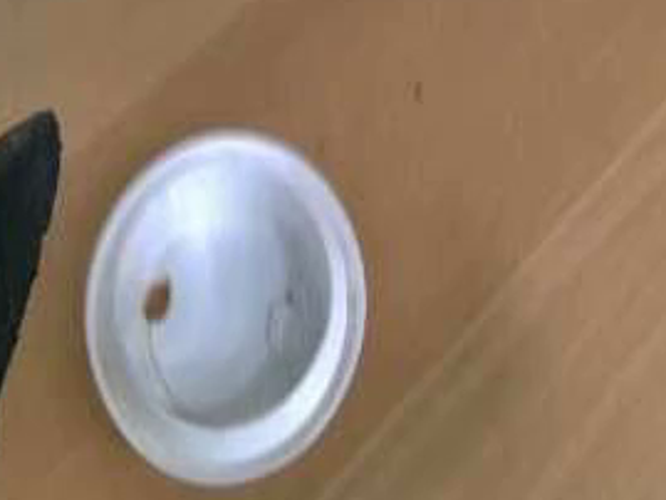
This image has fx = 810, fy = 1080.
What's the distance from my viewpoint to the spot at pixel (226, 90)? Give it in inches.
12.1 inches.
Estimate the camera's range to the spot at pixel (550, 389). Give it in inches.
10.7 inches.
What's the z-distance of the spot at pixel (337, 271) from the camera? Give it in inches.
10.5 inches.
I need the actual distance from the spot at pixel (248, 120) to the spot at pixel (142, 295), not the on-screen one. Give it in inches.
2.7 inches.
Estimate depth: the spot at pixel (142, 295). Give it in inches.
10.5 inches.
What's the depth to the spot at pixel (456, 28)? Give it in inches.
12.4 inches.
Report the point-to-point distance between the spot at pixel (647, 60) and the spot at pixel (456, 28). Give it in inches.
2.9 inches.
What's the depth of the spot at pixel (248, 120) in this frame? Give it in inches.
11.9 inches.
